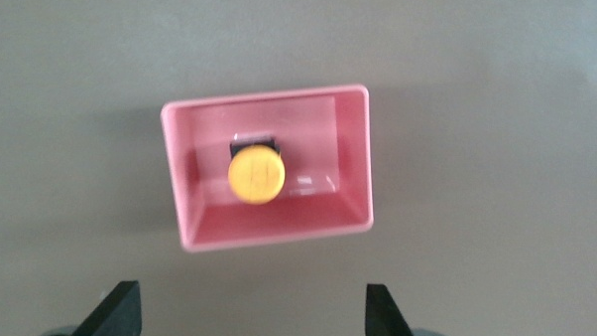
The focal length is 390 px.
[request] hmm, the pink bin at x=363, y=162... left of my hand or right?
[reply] right
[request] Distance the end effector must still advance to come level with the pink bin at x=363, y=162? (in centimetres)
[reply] 13.3
